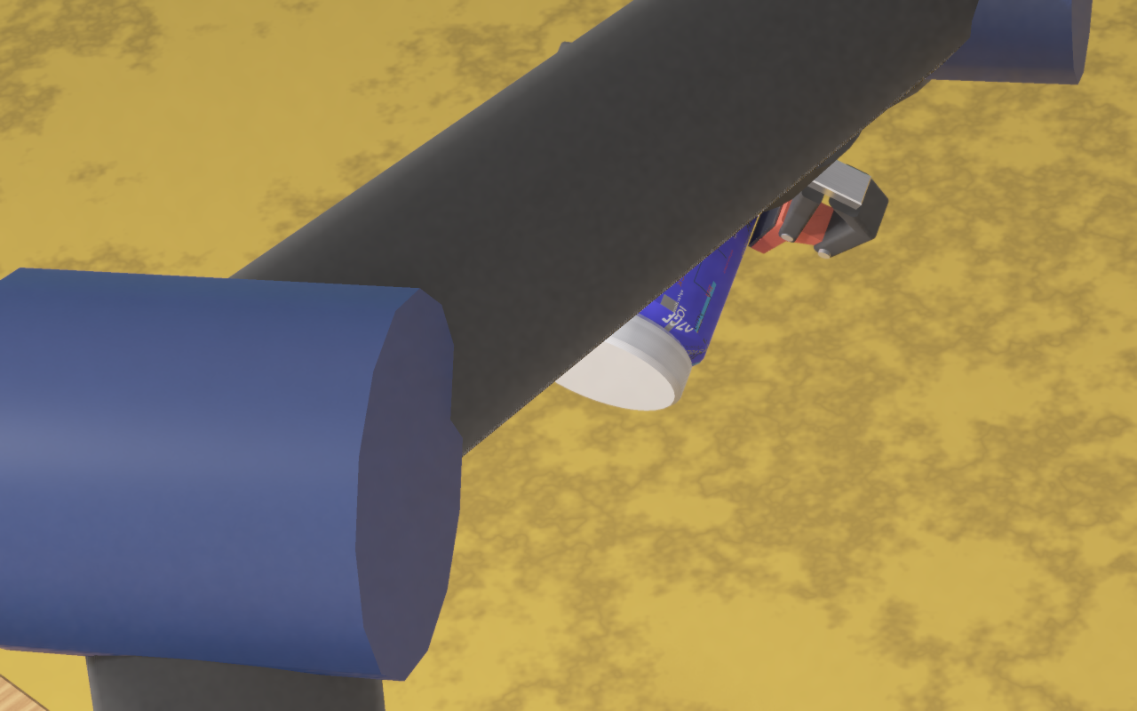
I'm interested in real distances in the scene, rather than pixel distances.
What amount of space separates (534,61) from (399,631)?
2174 millimetres

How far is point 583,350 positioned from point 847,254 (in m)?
1.838

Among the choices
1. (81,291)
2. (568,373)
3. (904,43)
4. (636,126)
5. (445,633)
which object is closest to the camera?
(81,291)

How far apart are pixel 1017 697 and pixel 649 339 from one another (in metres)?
1.137

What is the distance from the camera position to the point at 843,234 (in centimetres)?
120.6

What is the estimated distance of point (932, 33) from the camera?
0.952 meters

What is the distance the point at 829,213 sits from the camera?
1.225 meters

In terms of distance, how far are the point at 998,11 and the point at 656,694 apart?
138.1cm

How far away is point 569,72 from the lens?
2.812 ft

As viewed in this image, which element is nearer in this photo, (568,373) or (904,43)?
(904,43)

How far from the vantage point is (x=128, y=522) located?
715 mm

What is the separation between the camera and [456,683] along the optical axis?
7.688ft

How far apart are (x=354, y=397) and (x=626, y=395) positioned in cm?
53.1

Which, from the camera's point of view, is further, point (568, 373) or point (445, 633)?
point (445, 633)

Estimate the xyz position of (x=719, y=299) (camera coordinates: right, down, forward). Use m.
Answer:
(0.054, -0.020, 1.224)

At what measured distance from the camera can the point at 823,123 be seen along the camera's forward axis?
906mm

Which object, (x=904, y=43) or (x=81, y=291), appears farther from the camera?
(x=904, y=43)

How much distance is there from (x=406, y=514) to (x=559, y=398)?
1817 mm

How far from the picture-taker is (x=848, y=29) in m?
0.916

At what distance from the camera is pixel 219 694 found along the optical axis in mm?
744

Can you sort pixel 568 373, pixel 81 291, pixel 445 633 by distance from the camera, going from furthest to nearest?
pixel 445 633 > pixel 568 373 > pixel 81 291

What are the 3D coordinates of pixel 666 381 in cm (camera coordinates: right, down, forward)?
(3.5, 0.9, 120.9)

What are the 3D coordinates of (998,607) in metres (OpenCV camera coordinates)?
(0.298, 0.174, 2.343)
